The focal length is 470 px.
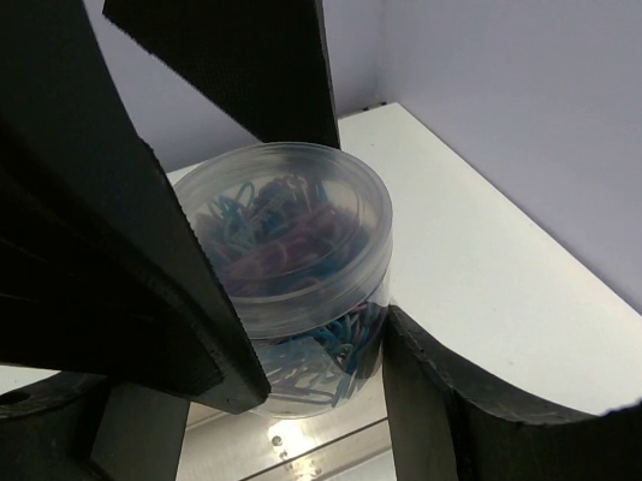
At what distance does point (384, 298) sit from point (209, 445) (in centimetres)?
29.2

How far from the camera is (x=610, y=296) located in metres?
0.422

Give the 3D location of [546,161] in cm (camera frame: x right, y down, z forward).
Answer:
(21.5, -7.5, 45.8)

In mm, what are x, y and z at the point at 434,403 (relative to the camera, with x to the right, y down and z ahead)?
(19, 27, 78)

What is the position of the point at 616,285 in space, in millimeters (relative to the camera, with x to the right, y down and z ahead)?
(265, 41, 428)

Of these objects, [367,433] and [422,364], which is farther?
[367,433]

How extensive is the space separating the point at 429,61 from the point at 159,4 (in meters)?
0.510

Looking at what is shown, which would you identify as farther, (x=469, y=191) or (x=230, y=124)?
(x=230, y=124)

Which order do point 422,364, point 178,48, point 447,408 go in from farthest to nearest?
point 178,48, point 422,364, point 447,408

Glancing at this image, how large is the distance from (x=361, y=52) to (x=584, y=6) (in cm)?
33.4

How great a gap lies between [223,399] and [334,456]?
0.929 ft

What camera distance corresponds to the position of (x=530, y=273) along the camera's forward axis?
1.464 ft

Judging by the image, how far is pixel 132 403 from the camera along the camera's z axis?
8.7cm

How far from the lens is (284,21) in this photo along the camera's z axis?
11.8 cm

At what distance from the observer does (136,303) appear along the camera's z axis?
0.063 metres

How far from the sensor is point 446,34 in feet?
1.745

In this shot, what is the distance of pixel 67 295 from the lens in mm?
63

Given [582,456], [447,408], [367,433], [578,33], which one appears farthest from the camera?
[578,33]

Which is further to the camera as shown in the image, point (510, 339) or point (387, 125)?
point (387, 125)

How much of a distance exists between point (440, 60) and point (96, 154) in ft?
1.880

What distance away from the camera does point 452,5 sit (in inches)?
19.91

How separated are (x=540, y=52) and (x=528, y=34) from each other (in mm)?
20

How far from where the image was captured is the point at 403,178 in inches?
21.88
